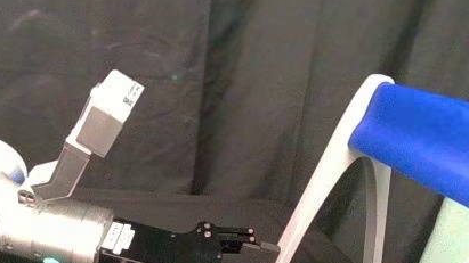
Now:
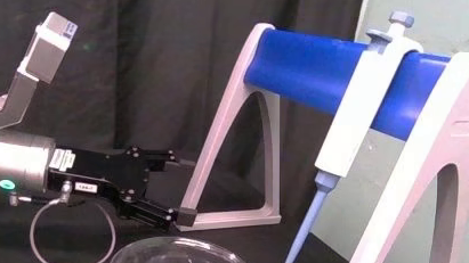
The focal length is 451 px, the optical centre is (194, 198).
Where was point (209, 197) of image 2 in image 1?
out of view
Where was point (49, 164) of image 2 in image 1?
[102, 243]
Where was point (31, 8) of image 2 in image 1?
[117, 43]
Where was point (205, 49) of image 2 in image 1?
[301, 91]
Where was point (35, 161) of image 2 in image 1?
[85, 240]
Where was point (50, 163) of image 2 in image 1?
[103, 242]
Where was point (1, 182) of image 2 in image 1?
[46, 260]
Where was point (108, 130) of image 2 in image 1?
[187, 173]
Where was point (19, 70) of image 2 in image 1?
[69, 140]
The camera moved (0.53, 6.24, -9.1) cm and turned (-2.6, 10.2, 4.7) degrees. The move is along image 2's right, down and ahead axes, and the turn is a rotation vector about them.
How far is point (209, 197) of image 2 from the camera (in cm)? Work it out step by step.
In image 1: out of view, so can't triangulate
Depth by eye ~ 77.2 cm
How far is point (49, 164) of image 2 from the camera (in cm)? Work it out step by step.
In image 1: (102, 243)
Lens distortion: small
Without the rotation = (102, 243) rotated by (2.6, -10.2, -4.7) degrees = (18, 235)
Shift in y = 235 - 164 = 71 px
Pixels from centre = 235 - 198 = 37 px
Depth = (focal length * move down - pixels from centre * move ahead) / shift = (451 * 6.24 - 37 * (-9.1)) / 71 = (2814.24 - (-336.7)) / 71 = 3150.94 / 71 = 44.4 cm
